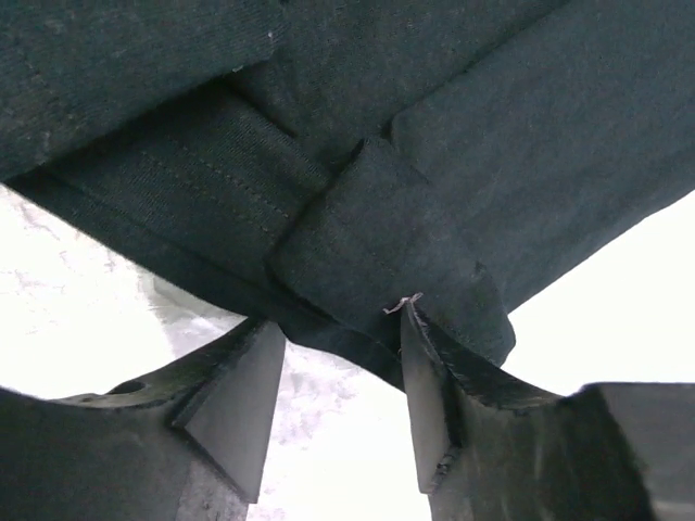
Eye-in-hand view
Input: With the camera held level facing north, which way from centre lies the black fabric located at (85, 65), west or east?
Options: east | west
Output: west
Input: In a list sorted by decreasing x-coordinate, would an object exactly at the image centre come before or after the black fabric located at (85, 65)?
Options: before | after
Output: before
